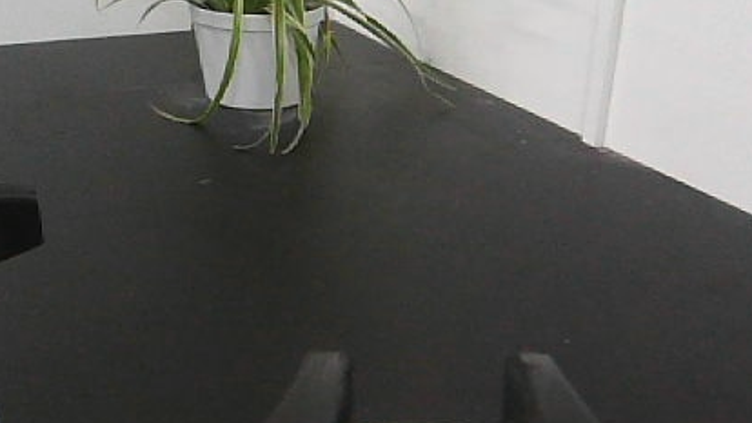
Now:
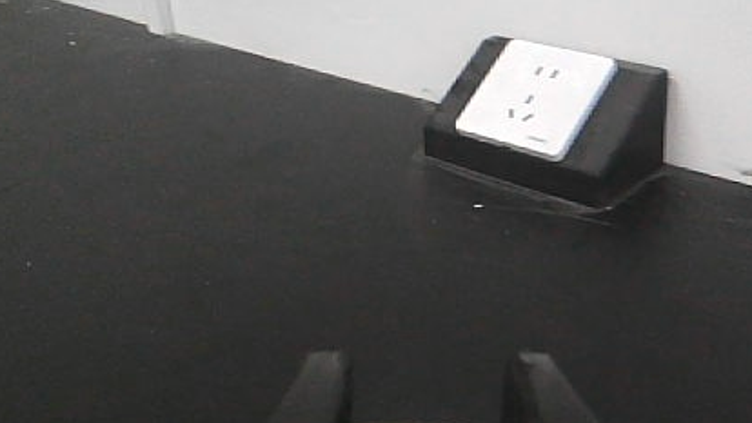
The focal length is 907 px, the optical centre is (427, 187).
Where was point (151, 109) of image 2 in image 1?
[611, 220]
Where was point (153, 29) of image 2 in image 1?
[586, 141]
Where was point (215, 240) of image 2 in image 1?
[705, 355]
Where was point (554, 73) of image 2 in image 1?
out of view
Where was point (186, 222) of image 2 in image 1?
[676, 333]
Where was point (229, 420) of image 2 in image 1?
out of view
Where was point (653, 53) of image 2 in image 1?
out of view
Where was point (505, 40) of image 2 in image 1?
out of view
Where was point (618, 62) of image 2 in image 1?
out of view
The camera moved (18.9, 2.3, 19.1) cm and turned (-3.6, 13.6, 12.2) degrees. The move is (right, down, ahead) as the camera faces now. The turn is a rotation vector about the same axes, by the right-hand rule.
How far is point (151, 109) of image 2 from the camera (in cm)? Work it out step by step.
Same point in image 1: (611, 220)
Lens distortion: small
With the camera's turn undone = (611, 220) rotated by (3.6, -13.6, -12.2) degrees = (392, 147)
Disparity in x = 392 - 151 = 241 px
Pixels from centre = 392 - 427 = -35 px
Depth = (focal length * move right - pixels from centre * move ahead) / disparity = (907 * 18.9 - (-35) * 19.1) / 241 = (17142.3 - (-668.5)) / 241 = 17810.8 / 241 = 73.9 cm
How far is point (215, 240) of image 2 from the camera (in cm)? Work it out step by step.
Same point in image 1: (705, 355)
Lens distortion: small
With the camera's turn undone = (705, 355) rotated by (3.6, -13.6, -12.2) degrees = (503, 254)
Disparity in x = 503 - 215 = 288 px
Pixels from centre = 503 - 427 = 76 px
Depth = (focal length * move right - pixels from centre * move ahead) / disparity = (907 * 18.9 - 76 * 19.1) / 288 = (17142.3 - 1451.6) / 288 = 15690.7 / 288 = 54.5 cm
